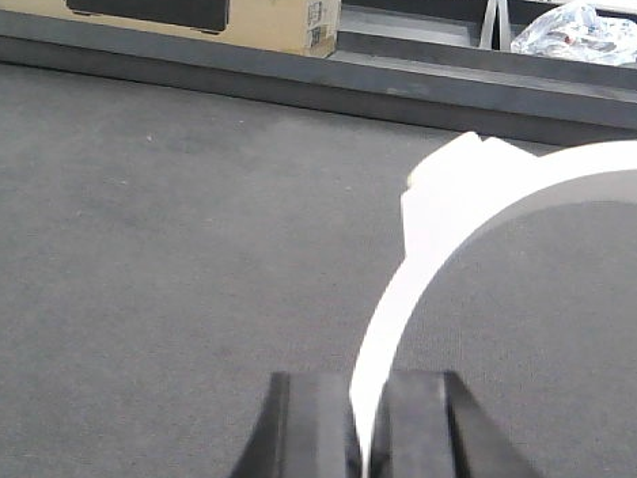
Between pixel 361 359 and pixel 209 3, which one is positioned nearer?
pixel 361 359

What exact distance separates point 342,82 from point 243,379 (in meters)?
0.559

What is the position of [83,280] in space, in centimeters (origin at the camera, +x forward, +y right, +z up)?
(61.6, -20.6, -3.7)

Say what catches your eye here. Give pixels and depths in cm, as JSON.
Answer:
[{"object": "white curve", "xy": [581, 174], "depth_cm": 12.9}]

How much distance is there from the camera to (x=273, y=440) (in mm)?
94

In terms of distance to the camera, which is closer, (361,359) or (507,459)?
(507,459)

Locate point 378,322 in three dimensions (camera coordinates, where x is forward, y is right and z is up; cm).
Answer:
(12.4, 1.1, -1.5)

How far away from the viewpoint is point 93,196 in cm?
74.7

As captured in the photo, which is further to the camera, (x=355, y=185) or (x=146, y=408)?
(x=355, y=185)

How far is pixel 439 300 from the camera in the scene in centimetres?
62.0

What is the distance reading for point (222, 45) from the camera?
3.207 ft

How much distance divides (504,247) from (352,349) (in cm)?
24.2

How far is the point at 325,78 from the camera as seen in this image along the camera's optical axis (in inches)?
37.98

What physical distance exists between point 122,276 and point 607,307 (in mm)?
447

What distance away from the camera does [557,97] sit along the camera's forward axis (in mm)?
901

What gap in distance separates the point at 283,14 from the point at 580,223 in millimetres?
506

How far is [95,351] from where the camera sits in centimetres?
54.0

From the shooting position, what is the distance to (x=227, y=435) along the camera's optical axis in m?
0.472
